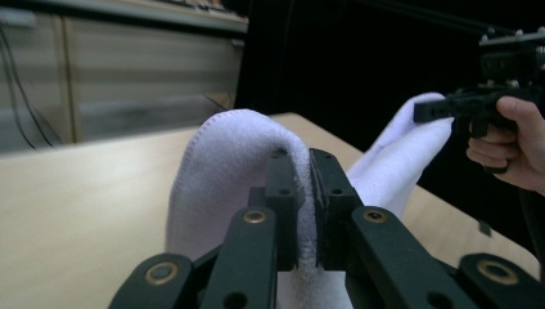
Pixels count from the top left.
<question>Depth check: which is nearer the camera, pixel (454, 196) or pixel (80, 18)?</question>
<answer>pixel (454, 196)</answer>
<question>Pixel (130, 178) farther than pixel (316, 156) by (cm)?</question>
<answer>29.1 cm</answer>
<question>Please tell me the depth of pixel (41, 66) as seen from the camera. Report lengths in cm.</question>
<answer>114.0 cm</answer>
